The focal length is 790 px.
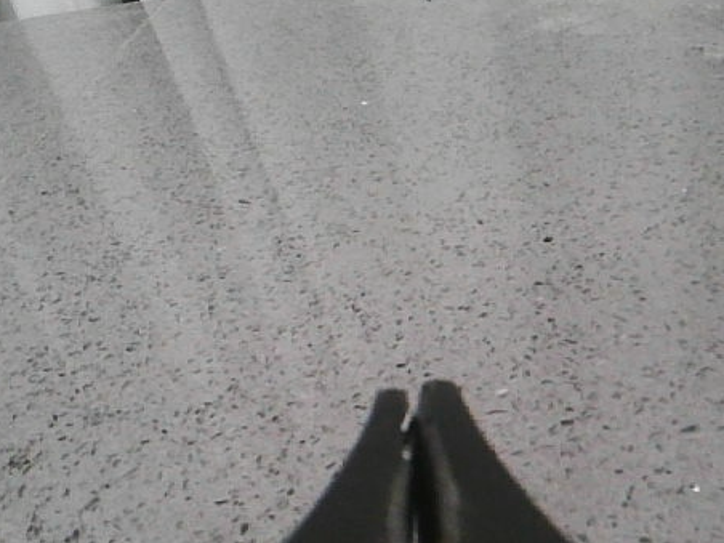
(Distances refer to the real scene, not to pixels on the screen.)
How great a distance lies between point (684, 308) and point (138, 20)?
47.9cm

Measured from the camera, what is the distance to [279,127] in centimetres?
37.7

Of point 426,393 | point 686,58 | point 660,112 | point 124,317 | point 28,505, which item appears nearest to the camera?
point 426,393

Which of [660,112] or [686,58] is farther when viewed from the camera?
[686,58]

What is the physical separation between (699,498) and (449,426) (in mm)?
100

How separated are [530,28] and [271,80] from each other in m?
0.149

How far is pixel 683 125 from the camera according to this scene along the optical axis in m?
0.308

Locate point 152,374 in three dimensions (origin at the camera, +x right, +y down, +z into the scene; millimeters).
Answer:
(-61, 30, 240)

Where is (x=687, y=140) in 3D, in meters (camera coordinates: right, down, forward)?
(0.126, -0.051, 0.298)

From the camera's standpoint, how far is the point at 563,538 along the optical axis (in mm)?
76

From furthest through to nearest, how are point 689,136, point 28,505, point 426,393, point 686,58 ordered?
point 686,58 > point 689,136 > point 28,505 > point 426,393

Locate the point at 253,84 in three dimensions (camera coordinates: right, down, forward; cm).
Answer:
(-5.9, -10.3, 43.4)

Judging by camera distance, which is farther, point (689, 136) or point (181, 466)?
point (689, 136)

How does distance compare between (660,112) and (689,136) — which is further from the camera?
(660,112)

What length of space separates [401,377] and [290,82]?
25.1cm

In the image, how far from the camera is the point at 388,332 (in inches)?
9.27

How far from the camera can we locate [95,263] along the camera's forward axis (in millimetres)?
300

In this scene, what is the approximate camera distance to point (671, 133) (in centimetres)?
30.5

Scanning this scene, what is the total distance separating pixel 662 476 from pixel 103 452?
14.1 cm

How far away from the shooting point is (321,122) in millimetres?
374

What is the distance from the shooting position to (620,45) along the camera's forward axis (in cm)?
39.0

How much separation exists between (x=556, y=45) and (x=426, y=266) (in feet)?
0.666

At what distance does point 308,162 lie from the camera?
0.340 meters
